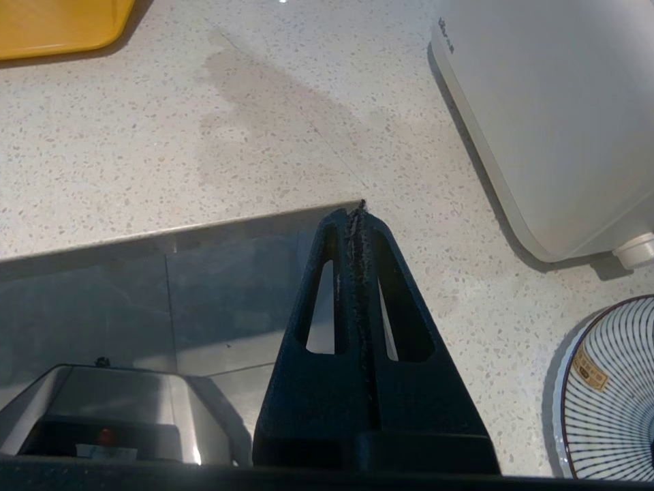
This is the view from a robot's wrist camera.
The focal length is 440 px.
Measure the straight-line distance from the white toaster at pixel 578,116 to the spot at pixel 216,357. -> Looks like 103 centimetres.
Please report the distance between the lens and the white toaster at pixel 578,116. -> Roughly 24 centimetres from the viewpoint.
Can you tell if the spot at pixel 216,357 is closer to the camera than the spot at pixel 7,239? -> No.
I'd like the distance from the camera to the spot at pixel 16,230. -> Estimated at 30 centimetres.
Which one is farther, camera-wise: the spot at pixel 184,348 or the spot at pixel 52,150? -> The spot at pixel 184,348 is further away.
